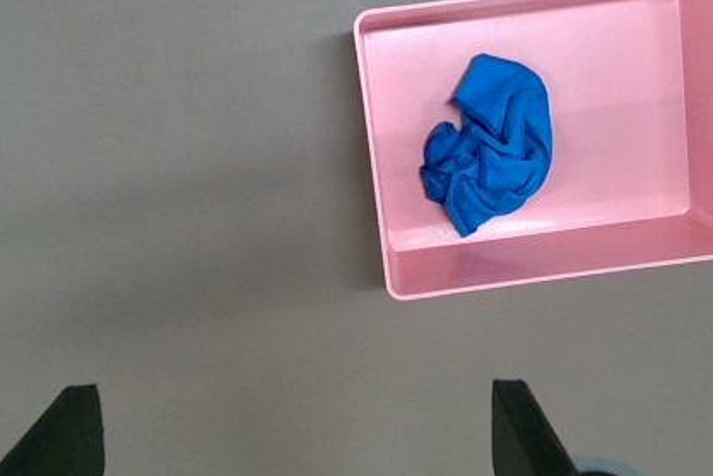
<question>If you measured the blue cloth at x=483, y=168 with a tape, what would you get along its longest side?</question>
<answer>0.158 m end to end.</answer>
<question>How far does the blue cloth at x=483, y=168 lie from the point of view of this shot?</question>
<answer>I'd say 0.600 m.</answer>
<question>Give your best guess for how wide the blue cloth at x=483, y=168 is.</question>
<answer>roughly 0.105 m</answer>
<question>how far away is the blue cloth at x=483, y=168 from the pink bin at x=647, y=60</question>
<answer>Looks like 0.192 m.</answer>
<question>Estimate depth: the pink bin at x=647, y=60.</question>
<answer>It's about 0.623 m away.</answer>
